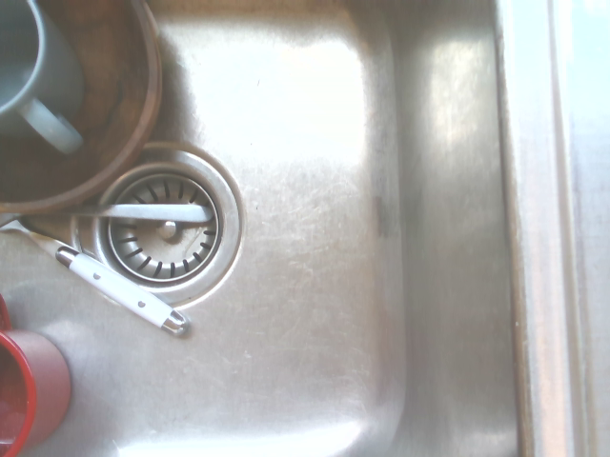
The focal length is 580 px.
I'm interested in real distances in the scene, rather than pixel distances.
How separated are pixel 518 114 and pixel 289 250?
0.658 ft

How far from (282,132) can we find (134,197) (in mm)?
108

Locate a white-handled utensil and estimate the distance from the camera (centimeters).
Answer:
[124,290], 36.9 centimeters

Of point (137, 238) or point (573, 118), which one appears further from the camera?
point (137, 238)

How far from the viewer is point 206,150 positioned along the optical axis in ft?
1.247

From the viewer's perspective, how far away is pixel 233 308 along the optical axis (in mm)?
371

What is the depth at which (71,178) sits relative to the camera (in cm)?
38.1

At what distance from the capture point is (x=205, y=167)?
0.380 meters

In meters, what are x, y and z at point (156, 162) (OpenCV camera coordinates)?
(-0.098, -0.040, 0.379)

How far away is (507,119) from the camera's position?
8.00 inches

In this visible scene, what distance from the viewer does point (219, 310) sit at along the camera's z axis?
1.219 ft

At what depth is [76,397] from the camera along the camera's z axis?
1.211 ft

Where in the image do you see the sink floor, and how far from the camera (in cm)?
(315, 238), 37.6 cm

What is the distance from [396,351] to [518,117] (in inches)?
8.11

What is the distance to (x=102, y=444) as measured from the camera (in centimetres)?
36.6

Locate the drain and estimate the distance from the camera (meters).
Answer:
(167,228), 0.382 meters

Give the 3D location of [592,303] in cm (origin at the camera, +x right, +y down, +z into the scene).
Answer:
(9.7, 2.7, 19.7)

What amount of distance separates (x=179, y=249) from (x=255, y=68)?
13.1 cm

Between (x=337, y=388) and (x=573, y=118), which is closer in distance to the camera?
(x=573, y=118)
